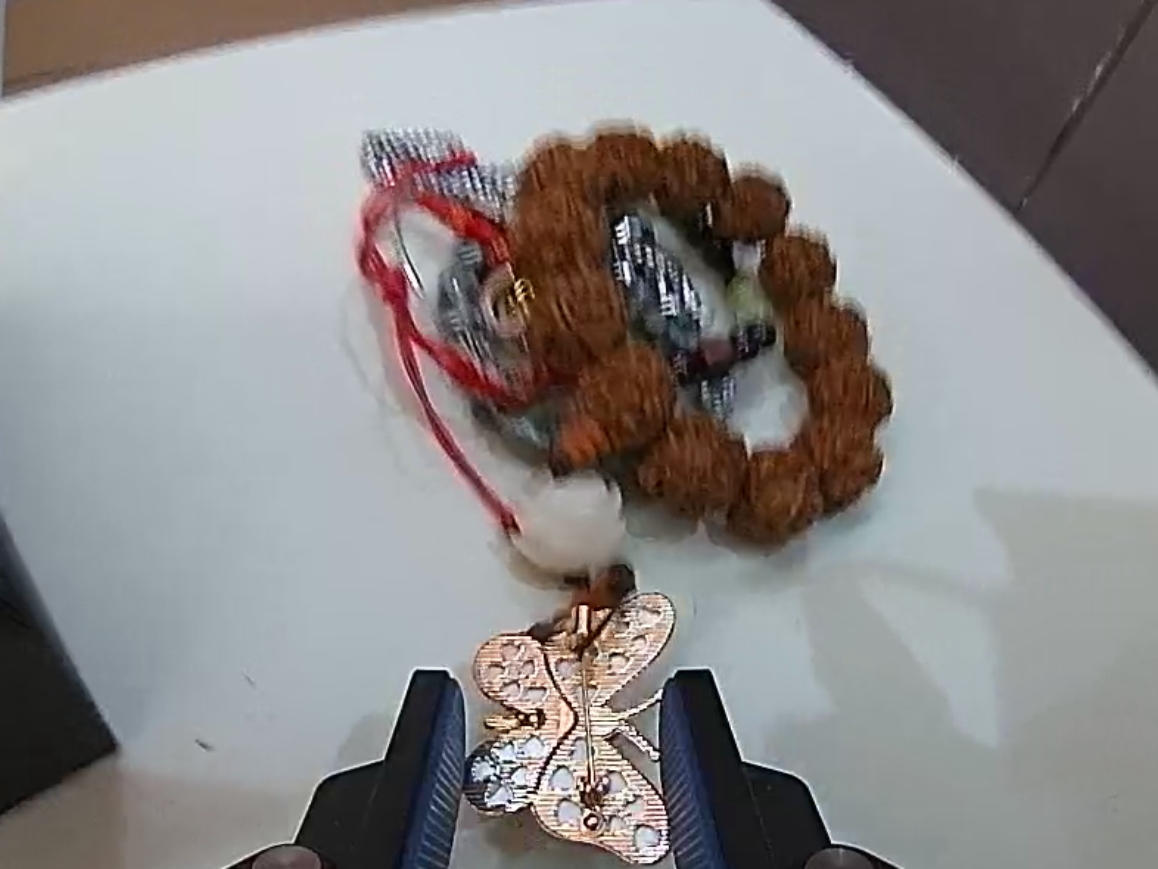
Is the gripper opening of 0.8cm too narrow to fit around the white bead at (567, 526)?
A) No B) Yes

B) Yes

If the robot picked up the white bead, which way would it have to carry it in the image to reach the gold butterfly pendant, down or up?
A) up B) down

B) down

